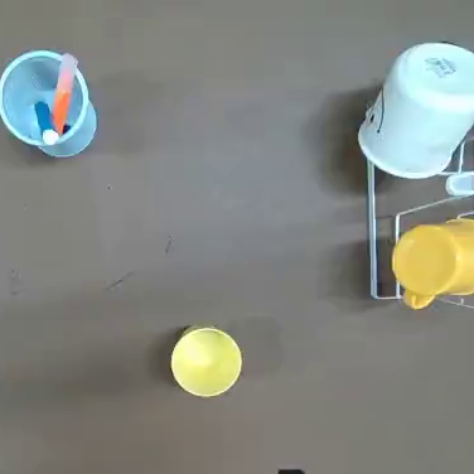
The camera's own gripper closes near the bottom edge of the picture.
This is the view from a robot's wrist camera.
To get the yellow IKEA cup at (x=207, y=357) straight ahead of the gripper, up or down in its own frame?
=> down
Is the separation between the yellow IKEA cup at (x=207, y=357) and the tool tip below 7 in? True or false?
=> false
